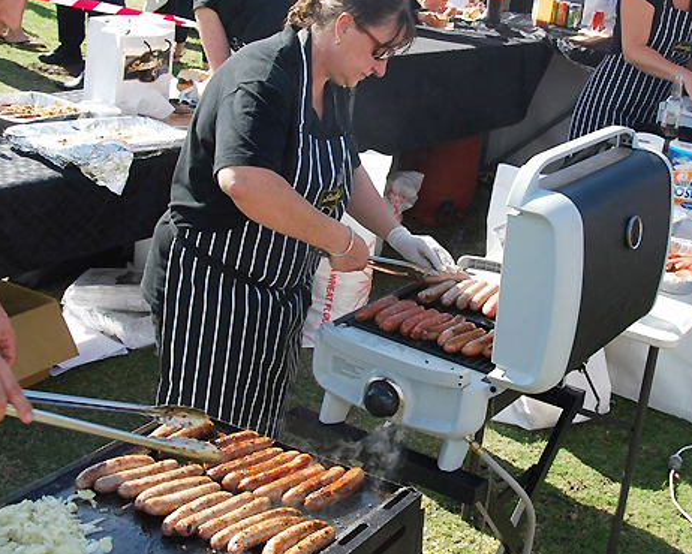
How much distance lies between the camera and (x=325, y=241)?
2.98m

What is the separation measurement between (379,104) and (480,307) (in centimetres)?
321

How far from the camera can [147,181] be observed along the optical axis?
4616 millimetres

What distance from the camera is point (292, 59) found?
2.97m

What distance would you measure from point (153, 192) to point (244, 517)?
2.60 metres

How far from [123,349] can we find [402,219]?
8.81 ft

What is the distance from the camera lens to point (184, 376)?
128 inches

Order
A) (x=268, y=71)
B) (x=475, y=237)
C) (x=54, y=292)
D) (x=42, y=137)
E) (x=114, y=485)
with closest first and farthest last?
(x=114, y=485)
(x=268, y=71)
(x=42, y=137)
(x=54, y=292)
(x=475, y=237)

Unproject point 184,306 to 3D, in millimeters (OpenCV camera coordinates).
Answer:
(-475, 86, 3172)

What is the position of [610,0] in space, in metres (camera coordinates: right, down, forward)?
(2.40, -2.52, 9.99)

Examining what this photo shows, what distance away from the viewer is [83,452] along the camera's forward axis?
422 cm

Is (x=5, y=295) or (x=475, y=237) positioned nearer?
(x=5, y=295)

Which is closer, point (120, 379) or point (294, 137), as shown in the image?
point (294, 137)

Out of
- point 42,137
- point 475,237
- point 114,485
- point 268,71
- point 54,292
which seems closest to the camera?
point 114,485

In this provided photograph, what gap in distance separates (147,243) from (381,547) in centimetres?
358

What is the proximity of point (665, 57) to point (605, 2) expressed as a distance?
446cm

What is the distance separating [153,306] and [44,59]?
6.68m

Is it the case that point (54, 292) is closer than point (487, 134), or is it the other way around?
point (54, 292)

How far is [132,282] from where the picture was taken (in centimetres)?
564

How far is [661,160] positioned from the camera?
10.0ft

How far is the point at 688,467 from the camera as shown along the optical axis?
4.85 m

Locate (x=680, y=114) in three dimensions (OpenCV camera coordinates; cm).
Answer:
(168, -82, 556)

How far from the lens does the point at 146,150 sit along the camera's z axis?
455 cm
